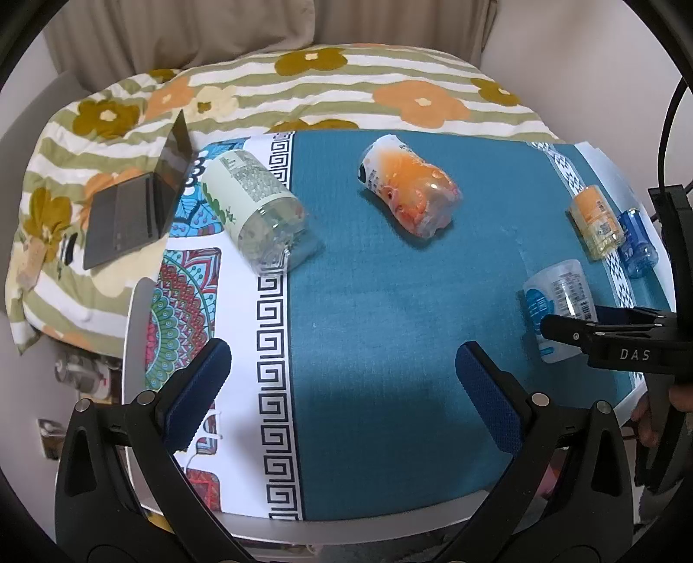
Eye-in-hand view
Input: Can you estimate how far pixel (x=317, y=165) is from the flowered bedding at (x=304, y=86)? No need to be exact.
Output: 61 cm
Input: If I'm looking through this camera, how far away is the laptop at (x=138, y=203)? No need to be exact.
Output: 51 cm
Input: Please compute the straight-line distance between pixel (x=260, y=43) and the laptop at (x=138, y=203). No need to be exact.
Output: 95 cm
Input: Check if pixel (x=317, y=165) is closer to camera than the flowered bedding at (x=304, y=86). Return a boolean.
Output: True
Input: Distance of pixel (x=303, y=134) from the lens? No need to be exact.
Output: 31 cm
